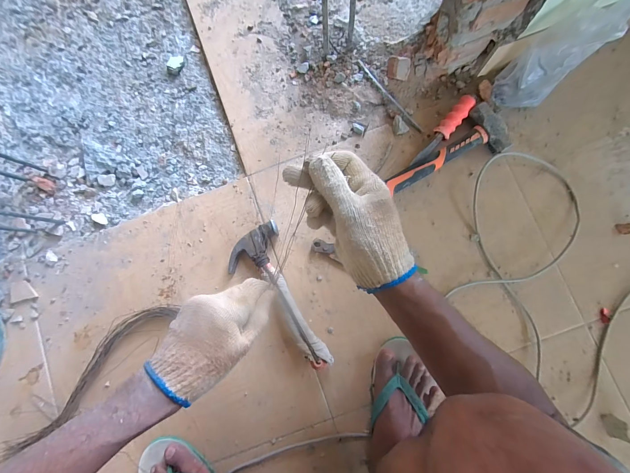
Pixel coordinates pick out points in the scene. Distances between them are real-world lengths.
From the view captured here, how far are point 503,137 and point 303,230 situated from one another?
0.405m

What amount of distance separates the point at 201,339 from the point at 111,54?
0.702m

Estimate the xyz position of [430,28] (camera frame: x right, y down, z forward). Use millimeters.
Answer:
(206, -370, 513)

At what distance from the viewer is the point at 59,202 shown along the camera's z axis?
0.594 meters

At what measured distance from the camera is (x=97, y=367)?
0.535m

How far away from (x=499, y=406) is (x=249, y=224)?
49.3 centimetres

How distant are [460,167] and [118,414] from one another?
0.633 m

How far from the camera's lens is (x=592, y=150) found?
531 mm

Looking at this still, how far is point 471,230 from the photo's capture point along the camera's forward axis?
54.9 centimetres

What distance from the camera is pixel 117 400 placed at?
0.873ft

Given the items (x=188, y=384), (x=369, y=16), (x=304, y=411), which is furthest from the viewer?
(x=369, y=16)

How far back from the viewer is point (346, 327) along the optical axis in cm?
55.3

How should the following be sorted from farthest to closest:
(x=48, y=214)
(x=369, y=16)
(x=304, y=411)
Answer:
1. (x=369, y=16)
2. (x=48, y=214)
3. (x=304, y=411)

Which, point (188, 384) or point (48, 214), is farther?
point (48, 214)

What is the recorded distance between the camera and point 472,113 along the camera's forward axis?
545 millimetres

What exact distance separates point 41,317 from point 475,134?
0.907 m

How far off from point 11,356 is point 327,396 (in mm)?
612

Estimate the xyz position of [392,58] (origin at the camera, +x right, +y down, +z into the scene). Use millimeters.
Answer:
(152, -350, 568)

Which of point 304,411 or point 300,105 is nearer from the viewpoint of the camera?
point 304,411

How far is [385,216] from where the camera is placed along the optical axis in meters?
0.281

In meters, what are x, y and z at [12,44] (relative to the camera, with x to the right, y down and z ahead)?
(-0.668, -0.424, 0.636)

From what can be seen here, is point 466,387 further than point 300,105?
No

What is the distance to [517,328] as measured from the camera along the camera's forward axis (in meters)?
0.519
